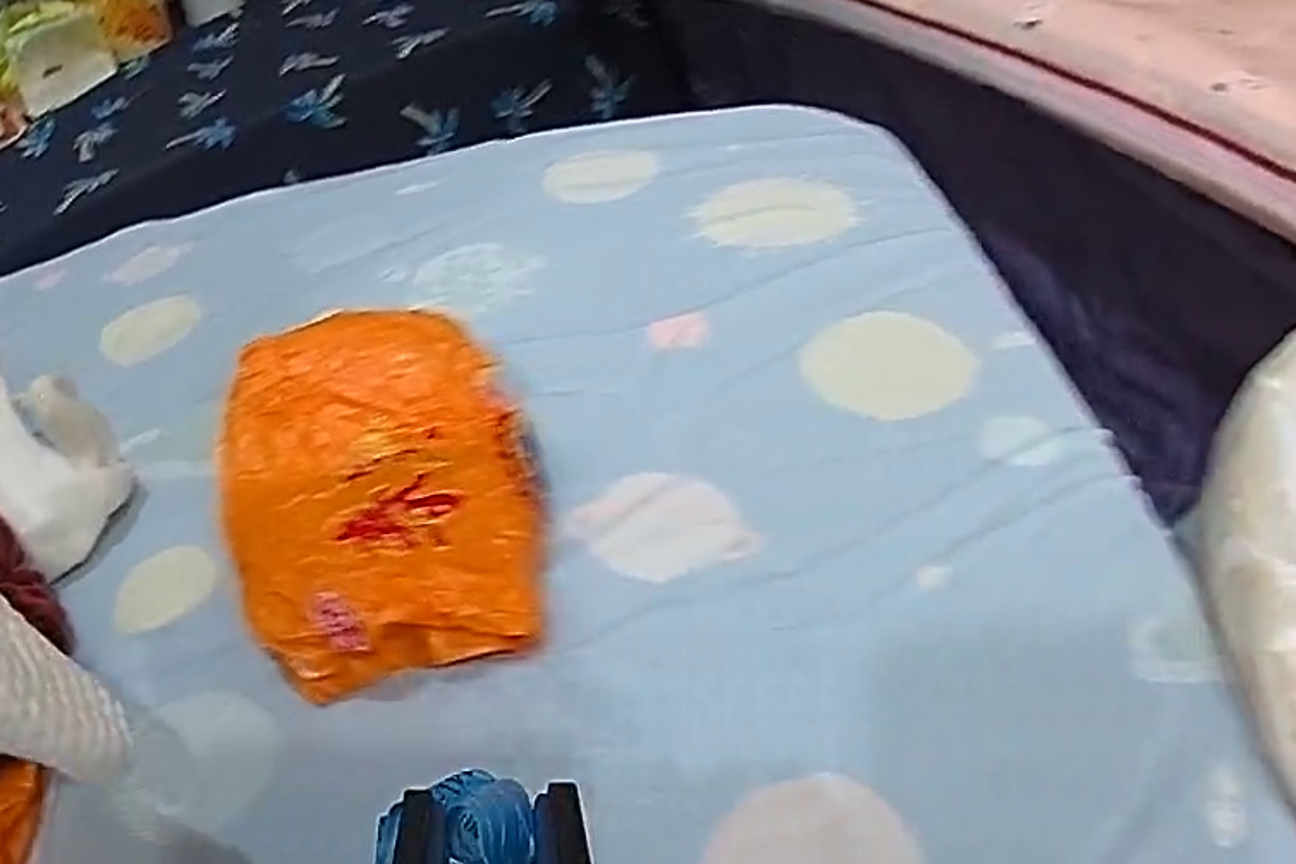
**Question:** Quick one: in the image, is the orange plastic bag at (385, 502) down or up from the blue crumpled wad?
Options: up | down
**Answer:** up

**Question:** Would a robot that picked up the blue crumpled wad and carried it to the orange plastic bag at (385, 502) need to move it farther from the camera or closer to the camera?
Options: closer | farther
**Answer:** farther

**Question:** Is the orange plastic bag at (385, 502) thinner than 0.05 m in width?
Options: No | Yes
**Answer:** No

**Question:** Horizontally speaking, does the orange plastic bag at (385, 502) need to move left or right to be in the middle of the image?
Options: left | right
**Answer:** right

